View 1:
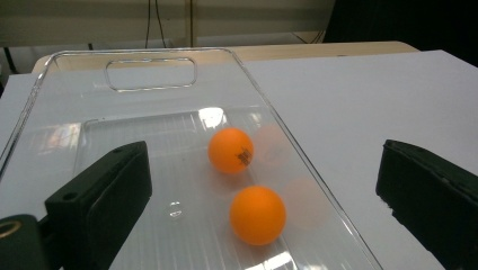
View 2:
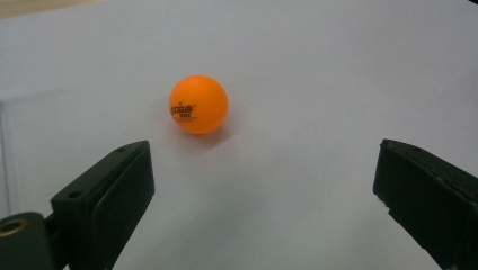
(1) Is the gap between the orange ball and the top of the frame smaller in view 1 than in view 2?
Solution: no
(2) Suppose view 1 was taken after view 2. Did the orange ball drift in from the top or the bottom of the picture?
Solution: the top
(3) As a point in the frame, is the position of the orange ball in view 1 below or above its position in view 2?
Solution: below
